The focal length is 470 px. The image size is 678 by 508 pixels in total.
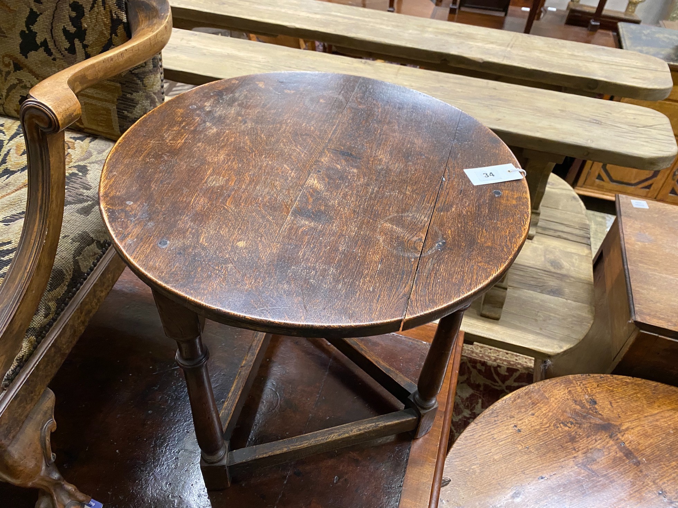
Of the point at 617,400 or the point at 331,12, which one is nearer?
the point at 617,400

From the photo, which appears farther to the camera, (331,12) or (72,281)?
(331,12)

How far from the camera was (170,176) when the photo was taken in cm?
82

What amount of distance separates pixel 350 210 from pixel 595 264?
1.54 m

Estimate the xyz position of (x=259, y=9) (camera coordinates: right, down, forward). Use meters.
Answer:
(-0.35, -1.07, 2.03)

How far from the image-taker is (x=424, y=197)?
2.74ft

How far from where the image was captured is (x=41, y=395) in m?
0.87

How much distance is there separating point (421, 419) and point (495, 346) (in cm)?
67

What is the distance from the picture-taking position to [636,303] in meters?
1.19

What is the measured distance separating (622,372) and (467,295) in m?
0.91

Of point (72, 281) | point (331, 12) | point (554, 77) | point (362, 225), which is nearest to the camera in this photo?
point (362, 225)

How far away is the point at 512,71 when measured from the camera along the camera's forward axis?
1767mm

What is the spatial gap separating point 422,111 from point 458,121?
3.4 inches

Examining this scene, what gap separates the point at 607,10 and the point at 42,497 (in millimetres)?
3825

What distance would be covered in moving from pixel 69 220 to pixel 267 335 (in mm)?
582

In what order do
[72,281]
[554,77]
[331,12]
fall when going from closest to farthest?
[72,281]
[554,77]
[331,12]

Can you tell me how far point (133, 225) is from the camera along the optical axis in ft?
2.38

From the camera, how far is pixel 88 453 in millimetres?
1114

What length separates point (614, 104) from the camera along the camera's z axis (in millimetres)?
1591

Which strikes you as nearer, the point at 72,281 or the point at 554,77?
the point at 72,281

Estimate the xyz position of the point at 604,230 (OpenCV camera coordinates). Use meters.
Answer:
(1.55, -0.14, 2.72)

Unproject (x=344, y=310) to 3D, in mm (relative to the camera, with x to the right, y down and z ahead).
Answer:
(7, 78, 637)

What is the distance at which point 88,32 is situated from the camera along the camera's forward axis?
108cm
